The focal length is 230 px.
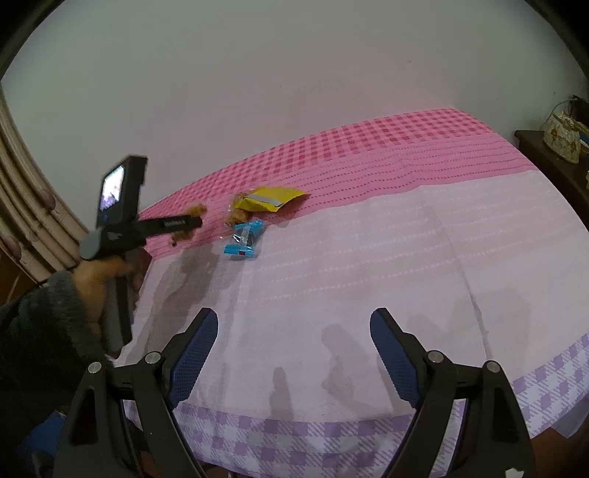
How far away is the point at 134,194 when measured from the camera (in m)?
0.20

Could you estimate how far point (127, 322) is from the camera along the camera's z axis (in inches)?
7.51

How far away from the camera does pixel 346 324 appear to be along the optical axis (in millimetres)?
185

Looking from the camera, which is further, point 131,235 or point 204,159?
point 204,159

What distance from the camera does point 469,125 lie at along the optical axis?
302 mm

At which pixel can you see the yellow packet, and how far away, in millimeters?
(270, 198), 310 millimeters

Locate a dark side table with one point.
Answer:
(544,154)

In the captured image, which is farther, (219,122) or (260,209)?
(219,122)

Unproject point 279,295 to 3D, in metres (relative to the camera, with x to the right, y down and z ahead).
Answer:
(-0.014, 0.047, 0.233)

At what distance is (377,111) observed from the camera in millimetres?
424

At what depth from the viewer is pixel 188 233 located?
0.29 m

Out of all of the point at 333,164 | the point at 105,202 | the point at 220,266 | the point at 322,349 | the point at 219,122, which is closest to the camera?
the point at 322,349

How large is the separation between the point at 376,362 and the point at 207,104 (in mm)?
586

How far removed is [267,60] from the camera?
1.171 feet

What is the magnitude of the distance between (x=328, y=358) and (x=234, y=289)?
14.2 centimetres

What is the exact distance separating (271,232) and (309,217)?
0.178 ft

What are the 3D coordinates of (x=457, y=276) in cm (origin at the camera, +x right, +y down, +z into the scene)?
(14.9, 2.4, 16.5)

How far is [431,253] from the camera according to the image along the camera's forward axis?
0.19 meters

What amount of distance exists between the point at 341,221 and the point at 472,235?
6.09 inches
